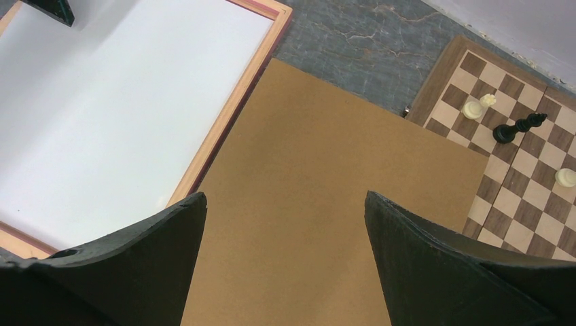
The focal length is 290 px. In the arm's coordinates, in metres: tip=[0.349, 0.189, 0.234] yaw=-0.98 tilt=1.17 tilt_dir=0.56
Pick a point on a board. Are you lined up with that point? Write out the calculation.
Board: at (521, 220)
Spot straight below the gripper: (273, 226)
Error right in the picture ≈ 0.305 m
Error up in the picture ≈ 0.006 m
Picture right, in the arm's axes = (cos(yaw), sin(yaw)) = (cos(-0.98), sin(-0.98)) = (0.557, -0.830)
Picture up, in the arm's axes = (-sin(yaw), cos(yaw)) = (0.830, 0.557)
Move = error right × picture right + error up × picture up = 0.305 × (0.557, -0.830) + 0.006 × (0.830, 0.557) = (0.175, -0.250) m
Goal = tip + move = (0.349, 0.189) + (0.175, -0.250) = (0.524, -0.061) m
Distance to move = √(0.175² + (-0.250)²) = 0.305 m
Lined up (within 0.02 m)? 0.305 ≥ 0.02, so no
